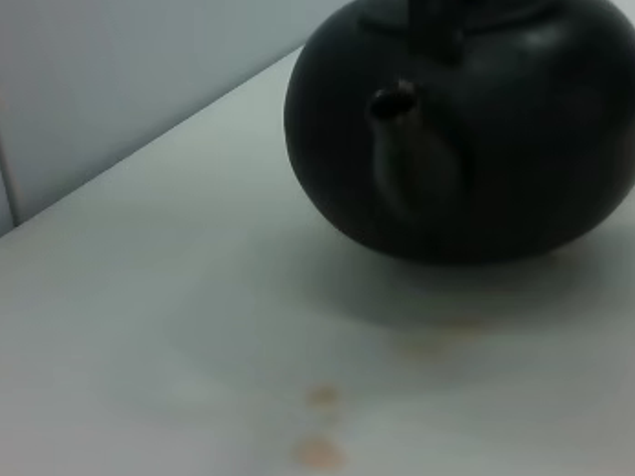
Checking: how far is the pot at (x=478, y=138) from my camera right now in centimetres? 35 centimeters
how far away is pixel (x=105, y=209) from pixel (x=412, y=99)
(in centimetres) 23 centimeters
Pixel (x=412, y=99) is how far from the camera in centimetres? 34 centimeters
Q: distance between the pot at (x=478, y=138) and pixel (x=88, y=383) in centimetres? 16 centimeters
